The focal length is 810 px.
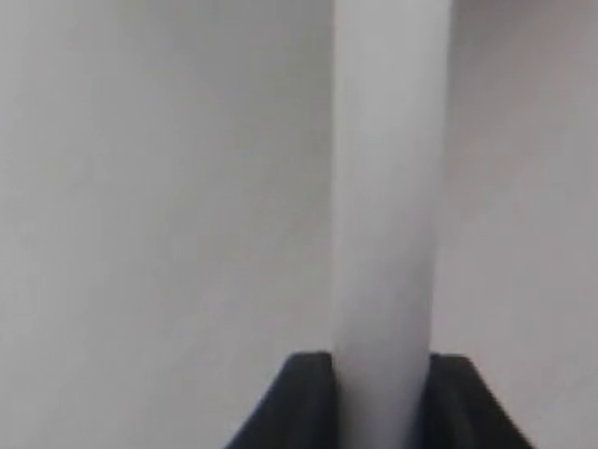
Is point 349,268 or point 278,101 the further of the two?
point 278,101

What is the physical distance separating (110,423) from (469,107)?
19.5 cm

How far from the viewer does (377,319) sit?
9.9 centimetres

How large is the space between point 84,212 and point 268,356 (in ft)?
0.282

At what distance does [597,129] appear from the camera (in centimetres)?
24.4

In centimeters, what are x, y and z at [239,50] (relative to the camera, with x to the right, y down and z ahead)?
(-2.0, -5.8, 26.9)

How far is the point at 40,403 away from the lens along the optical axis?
0.346 metres

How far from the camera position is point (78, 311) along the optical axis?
325 mm

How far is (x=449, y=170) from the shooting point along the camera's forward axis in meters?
0.263

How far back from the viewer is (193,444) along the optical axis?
13.12 inches

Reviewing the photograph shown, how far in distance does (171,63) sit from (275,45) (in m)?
0.037

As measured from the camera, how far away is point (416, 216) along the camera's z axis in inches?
3.74

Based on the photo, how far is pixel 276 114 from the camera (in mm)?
273

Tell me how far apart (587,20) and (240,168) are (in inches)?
4.90

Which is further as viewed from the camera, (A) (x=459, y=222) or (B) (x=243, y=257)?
(B) (x=243, y=257)

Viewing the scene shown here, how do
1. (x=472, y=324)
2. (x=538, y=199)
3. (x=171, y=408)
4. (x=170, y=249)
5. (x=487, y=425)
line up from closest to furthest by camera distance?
(x=487, y=425), (x=538, y=199), (x=472, y=324), (x=170, y=249), (x=171, y=408)

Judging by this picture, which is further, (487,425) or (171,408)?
(171,408)

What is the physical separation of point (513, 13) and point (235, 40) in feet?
0.297

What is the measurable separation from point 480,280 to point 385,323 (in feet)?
0.597

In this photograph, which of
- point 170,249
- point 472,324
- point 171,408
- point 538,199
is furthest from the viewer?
point 171,408

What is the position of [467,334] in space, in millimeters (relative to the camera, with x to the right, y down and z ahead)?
(59, 39, 283)

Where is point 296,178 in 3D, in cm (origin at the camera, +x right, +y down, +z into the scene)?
(-0.1, -1.6, 27.9)

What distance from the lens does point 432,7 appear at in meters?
0.087
